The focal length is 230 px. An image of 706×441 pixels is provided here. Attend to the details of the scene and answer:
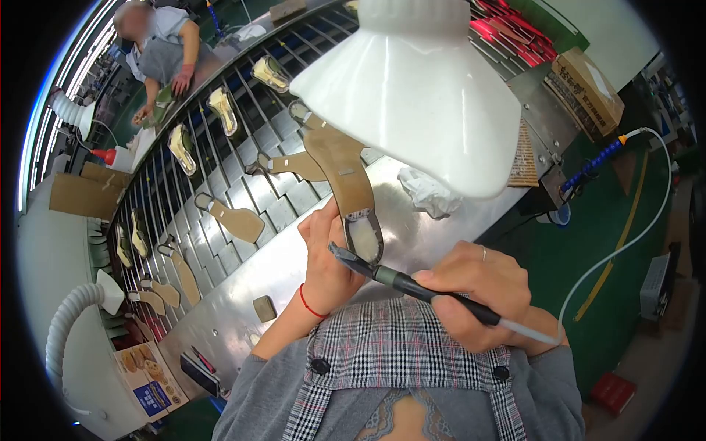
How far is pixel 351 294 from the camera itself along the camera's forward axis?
24.7cm

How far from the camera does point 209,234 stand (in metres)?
0.537

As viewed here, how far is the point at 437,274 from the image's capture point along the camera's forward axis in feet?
0.471

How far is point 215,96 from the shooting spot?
1.668 feet

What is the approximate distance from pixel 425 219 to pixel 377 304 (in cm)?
20.7

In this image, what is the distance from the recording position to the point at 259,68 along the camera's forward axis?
50.6cm

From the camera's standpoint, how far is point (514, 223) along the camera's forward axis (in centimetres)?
67.8

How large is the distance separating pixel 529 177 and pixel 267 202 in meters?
0.617

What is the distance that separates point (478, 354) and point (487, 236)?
677 mm

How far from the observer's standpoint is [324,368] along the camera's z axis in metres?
0.194

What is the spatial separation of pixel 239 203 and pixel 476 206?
564mm

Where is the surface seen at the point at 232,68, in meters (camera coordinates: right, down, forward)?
(-0.521, -0.629, 0.626)

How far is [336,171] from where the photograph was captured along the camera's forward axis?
217 mm

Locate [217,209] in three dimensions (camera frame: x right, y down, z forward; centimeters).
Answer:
(-39.5, -4.7, 52.2)

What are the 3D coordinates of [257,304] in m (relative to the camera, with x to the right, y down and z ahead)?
(-0.232, 0.174, 0.439)

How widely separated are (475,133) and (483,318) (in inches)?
4.55

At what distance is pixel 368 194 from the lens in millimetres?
223

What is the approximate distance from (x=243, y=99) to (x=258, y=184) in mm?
663
